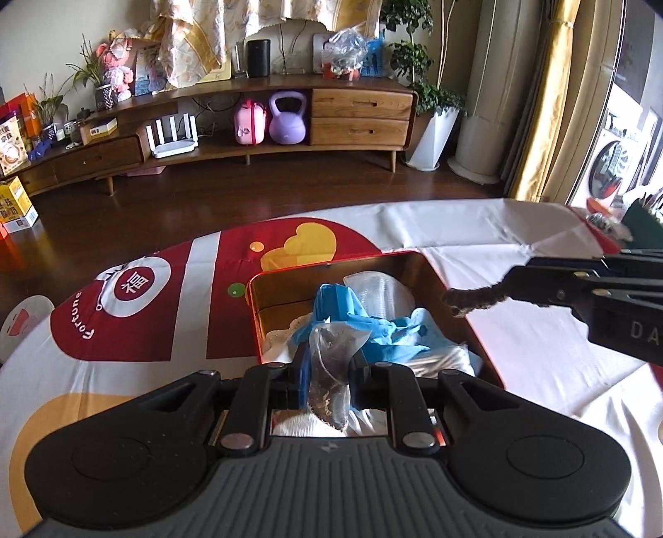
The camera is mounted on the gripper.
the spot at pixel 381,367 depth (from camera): 0.1 m
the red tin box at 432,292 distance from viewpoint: 0.3 m
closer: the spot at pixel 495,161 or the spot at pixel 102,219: The spot at pixel 102,219
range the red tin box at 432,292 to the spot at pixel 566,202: 1.8 m
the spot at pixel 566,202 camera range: 1.4 m
